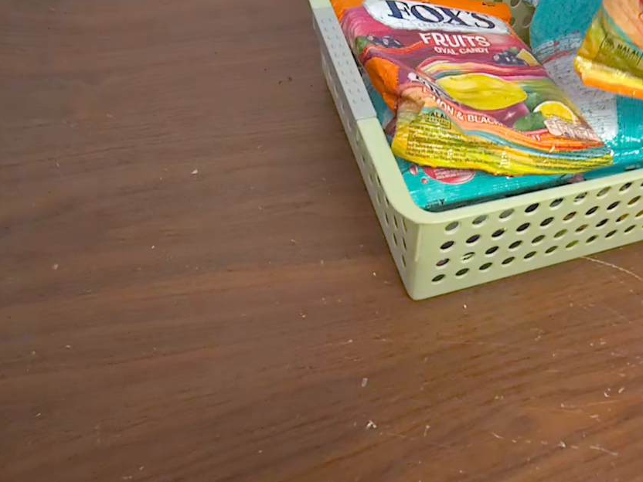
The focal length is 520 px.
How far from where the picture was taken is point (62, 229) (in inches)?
14.08

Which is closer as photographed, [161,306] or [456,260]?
[456,260]

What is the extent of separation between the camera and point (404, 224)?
276 mm

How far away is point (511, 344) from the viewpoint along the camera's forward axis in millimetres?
294

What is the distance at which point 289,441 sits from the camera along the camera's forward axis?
275 mm

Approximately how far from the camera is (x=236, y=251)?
1.124 ft

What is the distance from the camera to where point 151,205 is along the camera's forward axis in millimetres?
365

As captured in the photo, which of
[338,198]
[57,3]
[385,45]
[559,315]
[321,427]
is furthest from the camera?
[57,3]

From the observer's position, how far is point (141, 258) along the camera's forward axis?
34.3cm

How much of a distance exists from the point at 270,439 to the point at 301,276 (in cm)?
9.4

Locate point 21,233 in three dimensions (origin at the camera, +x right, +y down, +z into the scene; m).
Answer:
(-0.161, 0.000, 0.357)

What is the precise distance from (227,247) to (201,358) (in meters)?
0.069

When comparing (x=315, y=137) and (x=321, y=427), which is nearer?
(x=321, y=427)

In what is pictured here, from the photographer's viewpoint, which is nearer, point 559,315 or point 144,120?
point 559,315

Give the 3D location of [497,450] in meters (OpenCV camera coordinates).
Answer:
(0.094, 0.107, 0.261)

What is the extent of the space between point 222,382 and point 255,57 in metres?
0.246

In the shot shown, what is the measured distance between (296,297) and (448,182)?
10.9cm

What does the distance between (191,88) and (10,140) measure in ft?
0.361

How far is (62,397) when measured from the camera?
29.8 cm

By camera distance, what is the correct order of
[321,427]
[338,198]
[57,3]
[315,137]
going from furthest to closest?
1. [57,3]
2. [315,137]
3. [338,198]
4. [321,427]

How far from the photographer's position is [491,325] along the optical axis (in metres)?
0.301

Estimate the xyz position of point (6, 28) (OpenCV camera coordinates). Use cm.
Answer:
(-20.5, -13.3, 46.1)

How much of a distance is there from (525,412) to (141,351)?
8.34 inches
